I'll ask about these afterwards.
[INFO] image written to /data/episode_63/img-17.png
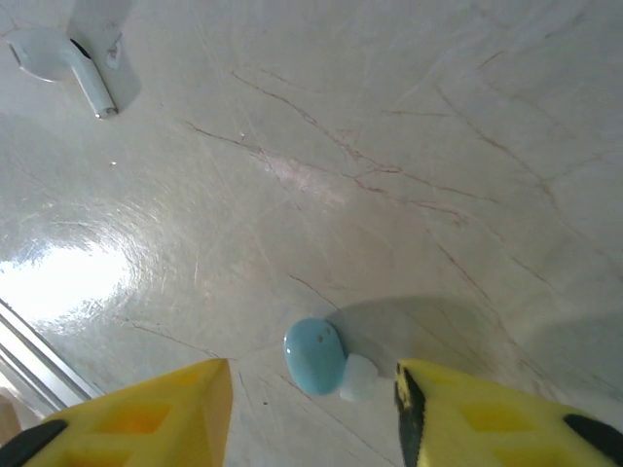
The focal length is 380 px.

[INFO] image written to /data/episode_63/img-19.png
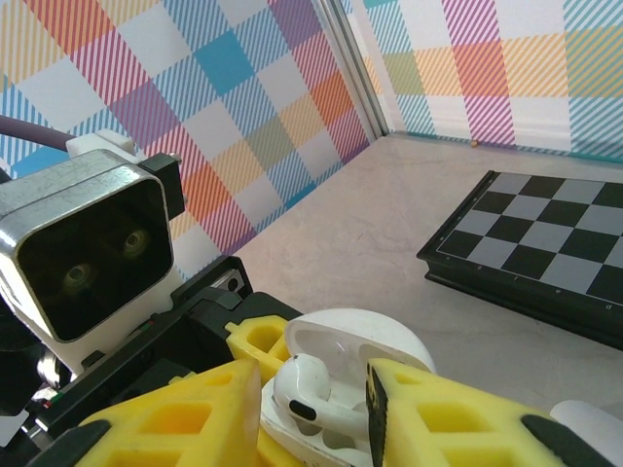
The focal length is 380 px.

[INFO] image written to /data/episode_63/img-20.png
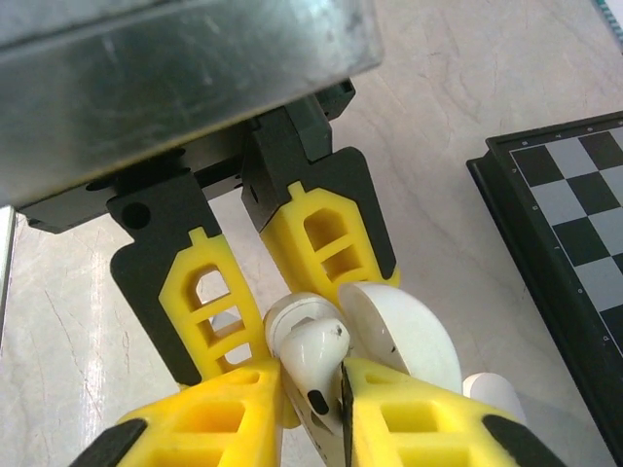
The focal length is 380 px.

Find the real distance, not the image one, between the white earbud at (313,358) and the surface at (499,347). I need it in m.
0.310 metres
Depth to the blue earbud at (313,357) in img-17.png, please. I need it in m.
0.102 metres
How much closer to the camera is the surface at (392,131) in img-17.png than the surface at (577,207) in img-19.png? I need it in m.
0.337 metres
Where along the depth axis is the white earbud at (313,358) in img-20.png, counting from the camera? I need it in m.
0.082 metres
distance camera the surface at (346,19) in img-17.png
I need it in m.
0.079 metres
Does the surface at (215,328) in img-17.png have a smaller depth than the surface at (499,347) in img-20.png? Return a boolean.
true
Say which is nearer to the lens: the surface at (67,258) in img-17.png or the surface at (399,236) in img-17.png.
the surface at (399,236) in img-17.png
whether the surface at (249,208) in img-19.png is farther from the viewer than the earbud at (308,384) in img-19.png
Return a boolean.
true
